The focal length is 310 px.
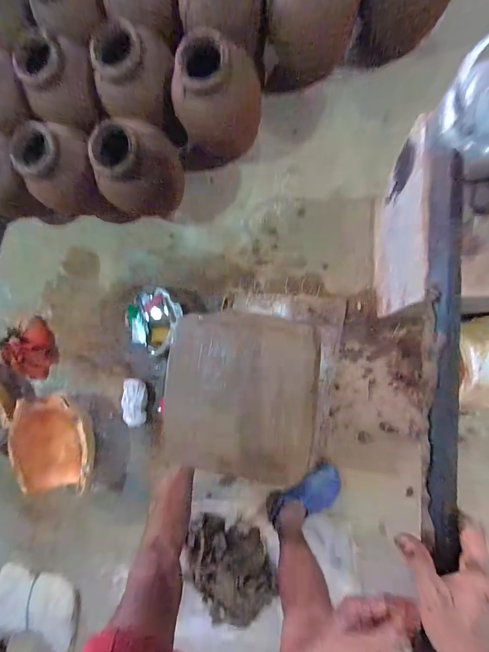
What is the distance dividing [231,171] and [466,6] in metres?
0.70

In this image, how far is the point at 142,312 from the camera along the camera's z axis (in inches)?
42.67

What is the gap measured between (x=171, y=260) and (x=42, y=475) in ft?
3.04

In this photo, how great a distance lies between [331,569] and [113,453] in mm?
795

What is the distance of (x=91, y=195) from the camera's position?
999 mm

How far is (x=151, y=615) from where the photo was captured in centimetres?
52.7

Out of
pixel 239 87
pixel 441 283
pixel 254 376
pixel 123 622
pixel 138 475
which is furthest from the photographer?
pixel 138 475

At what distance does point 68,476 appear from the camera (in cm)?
117.6

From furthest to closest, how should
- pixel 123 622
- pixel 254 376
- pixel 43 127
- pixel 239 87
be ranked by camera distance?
pixel 239 87, pixel 43 127, pixel 254 376, pixel 123 622

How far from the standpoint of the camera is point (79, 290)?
3.677 ft

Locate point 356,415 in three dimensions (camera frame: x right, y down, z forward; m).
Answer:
(0.351, 0.281, 0.966)

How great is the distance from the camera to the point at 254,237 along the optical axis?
104.7cm

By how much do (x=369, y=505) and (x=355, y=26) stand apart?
1385 millimetres

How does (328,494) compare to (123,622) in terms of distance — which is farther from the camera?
(328,494)

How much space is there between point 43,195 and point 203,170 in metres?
0.51

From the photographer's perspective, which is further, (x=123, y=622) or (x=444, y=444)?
(x=123, y=622)

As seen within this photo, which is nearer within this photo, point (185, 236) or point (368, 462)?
point (368, 462)

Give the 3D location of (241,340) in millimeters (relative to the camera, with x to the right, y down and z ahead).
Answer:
(-7, 36, 736)

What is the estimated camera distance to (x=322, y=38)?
2.942 ft

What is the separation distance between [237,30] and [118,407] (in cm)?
122.8

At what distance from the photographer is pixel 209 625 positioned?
0.96 m

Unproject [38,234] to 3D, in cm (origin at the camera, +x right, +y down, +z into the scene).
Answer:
(-76.6, -34.1, 114.4)

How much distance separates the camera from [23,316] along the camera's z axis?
1.14 metres
